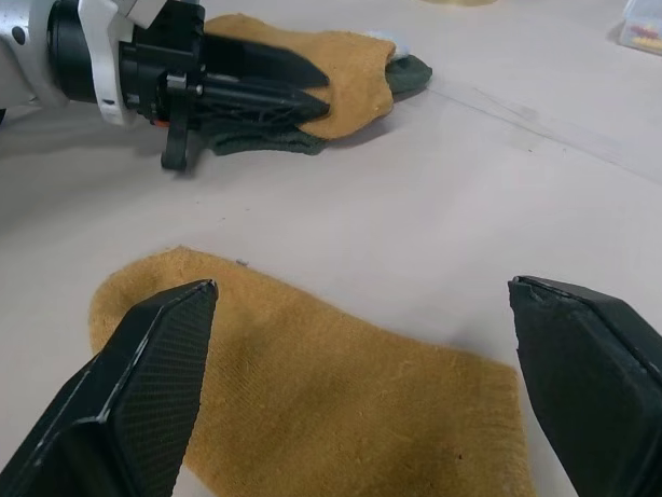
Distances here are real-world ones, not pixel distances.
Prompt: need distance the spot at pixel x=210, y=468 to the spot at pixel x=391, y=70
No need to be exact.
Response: around 0.25m

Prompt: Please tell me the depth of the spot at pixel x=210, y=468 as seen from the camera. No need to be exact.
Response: around 0.12m

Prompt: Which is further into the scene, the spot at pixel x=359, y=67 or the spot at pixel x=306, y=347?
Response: the spot at pixel x=359, y=67

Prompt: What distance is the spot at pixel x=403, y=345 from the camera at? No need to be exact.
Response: around 0.15m

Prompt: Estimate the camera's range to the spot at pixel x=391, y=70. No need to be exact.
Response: around 0.28m

